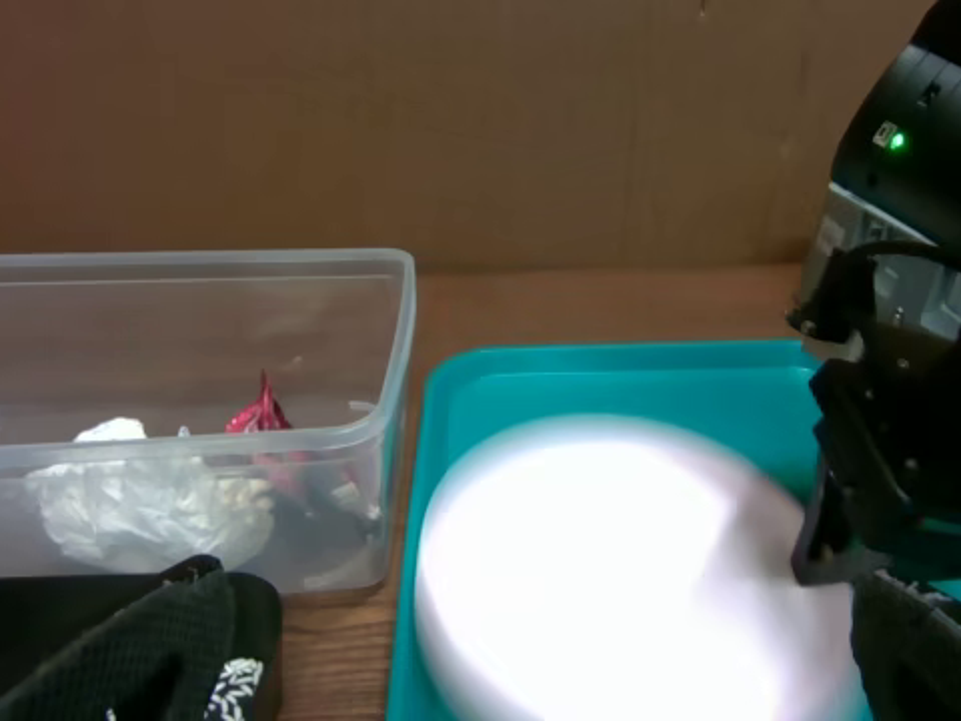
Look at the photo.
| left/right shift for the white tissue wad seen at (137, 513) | left: 15 cm |
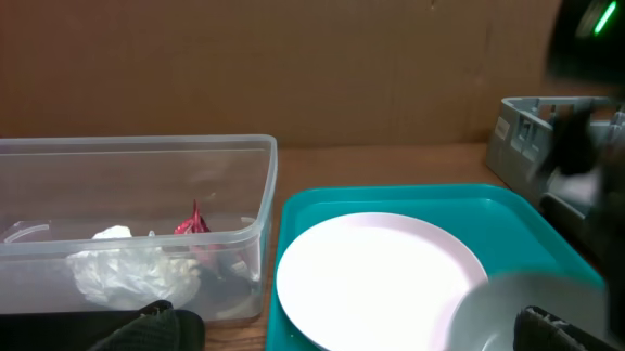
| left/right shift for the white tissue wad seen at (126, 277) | left: 15 cm |
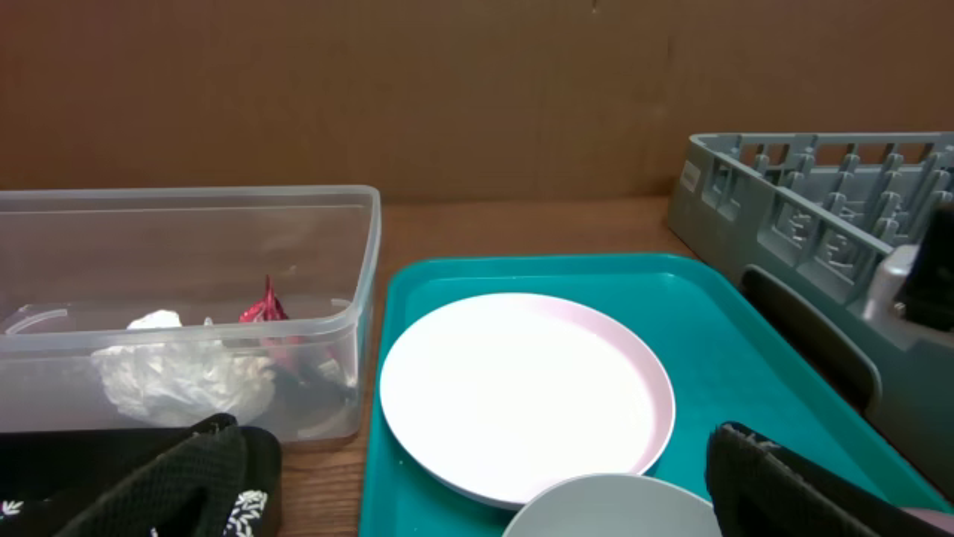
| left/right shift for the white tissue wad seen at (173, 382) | left: 15 cm |
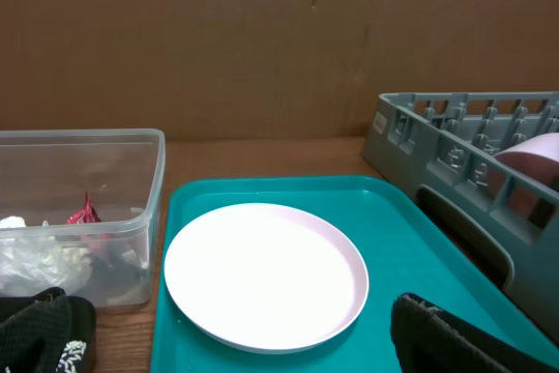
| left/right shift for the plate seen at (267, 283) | right: 3 cm |
